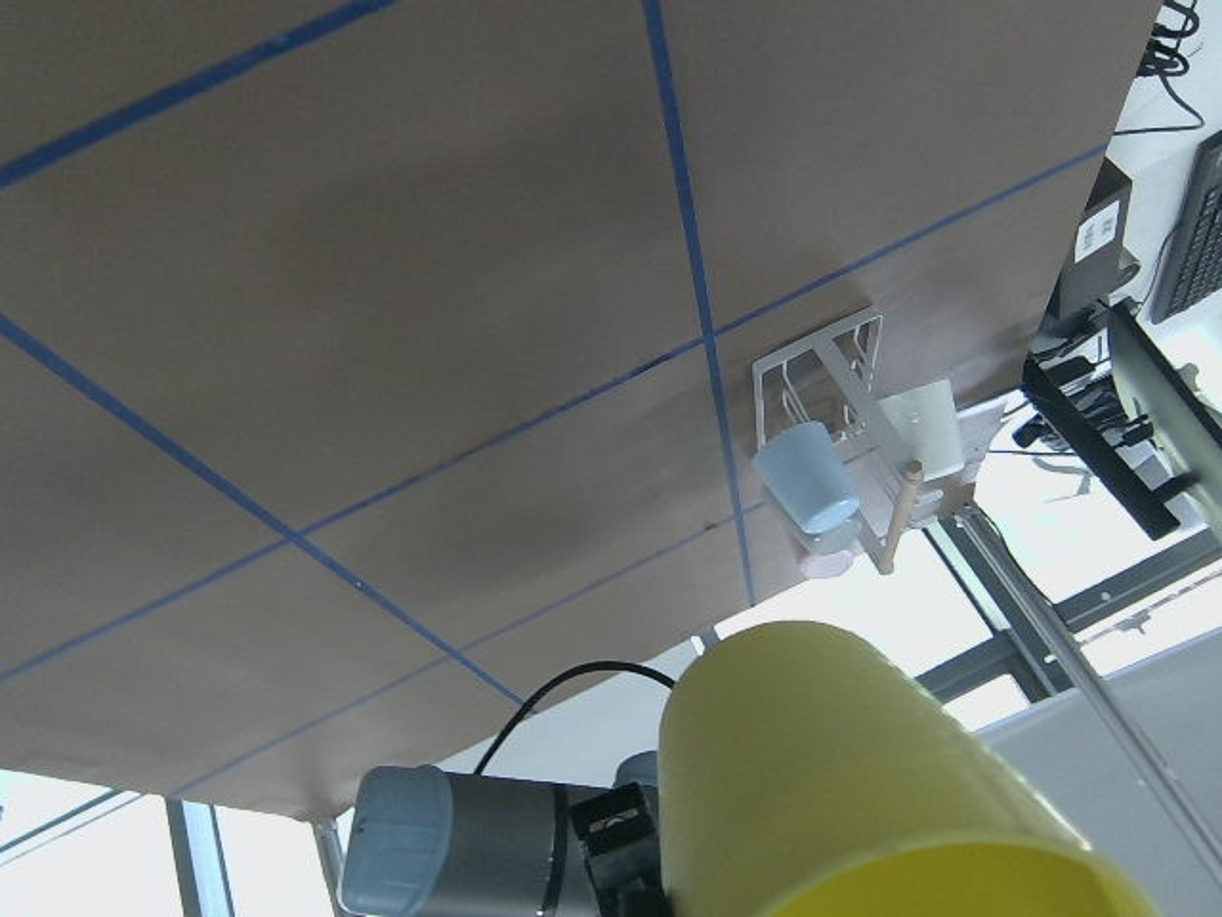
Operator: How long is the pale blue cup, measured along its longest visible side? Answer in a sentence.
Robot: Tip to tip, the pale blue cup measures about 9.8 cm.
Operator: How wide does the hand have to open to take the pale blue cup? Answer in a sentence.
Robot: The real width of the pale blue cup is roughly 6.7 cm.
